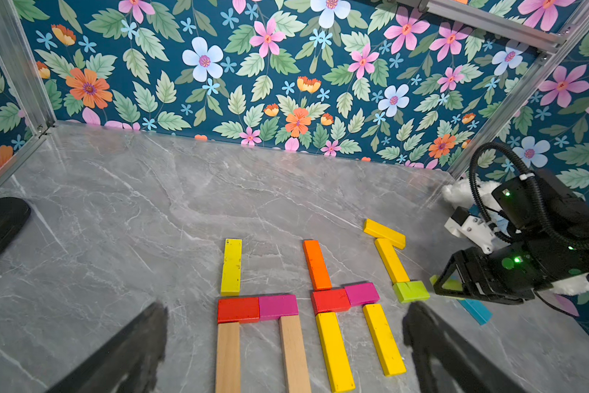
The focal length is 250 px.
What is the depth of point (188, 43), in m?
0.519
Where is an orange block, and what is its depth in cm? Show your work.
Position in the image: (311, 247)
Endpoints: (311, 240), (323, 289)
Size in the image = √((323 − 311)² + (289 − 240)²) = 50 px
Real size ≈ 8.7 cm
Depth = focal length × real size / size in the image = 250 × 8.7 / 50 = 43.5 cm
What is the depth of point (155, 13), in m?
0.478
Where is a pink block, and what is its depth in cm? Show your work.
Position in the image: (277, 306)
Endpoints: (260, 308), (297, 305)
Size in the image = √((297 − 260)² + (308 − 305)²) = 37 px
Real size ≈ 5.8 cm
Depth = focal length × real size / size in the image = 250 × 5.8 / 37 = 39.2 cm
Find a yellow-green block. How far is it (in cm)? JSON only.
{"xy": [382, 337], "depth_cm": 38.4}
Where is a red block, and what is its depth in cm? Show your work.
Position in the image: (236, 309)
Endpoints: (217, 311), (259, 309)
Size in the image = √((259 − 217)² + (311 − 309)²) = 42 px
Real size ≈ 5.9 cm
Depth = focal length × real size / size in the image = 250 × 5.9 / 42 = 35.1 cm
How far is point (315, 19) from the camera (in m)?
0.518
